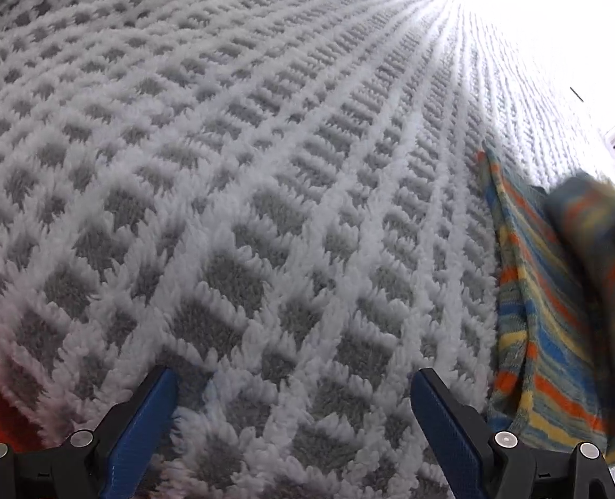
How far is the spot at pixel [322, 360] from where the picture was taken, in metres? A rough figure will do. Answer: 0.12
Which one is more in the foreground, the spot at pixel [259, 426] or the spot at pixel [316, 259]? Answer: spot at pixel [259, 426]
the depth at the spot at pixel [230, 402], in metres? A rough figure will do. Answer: 0.10
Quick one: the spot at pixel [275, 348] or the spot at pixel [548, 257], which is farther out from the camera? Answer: spot at pixel [548, 257]
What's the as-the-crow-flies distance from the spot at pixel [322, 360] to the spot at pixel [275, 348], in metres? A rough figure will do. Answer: 0.02
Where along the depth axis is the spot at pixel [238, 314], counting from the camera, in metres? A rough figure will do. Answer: 0.11
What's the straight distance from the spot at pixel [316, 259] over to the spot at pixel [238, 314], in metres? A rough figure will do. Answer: 0.04
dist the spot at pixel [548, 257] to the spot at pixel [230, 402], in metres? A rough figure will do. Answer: 0.27
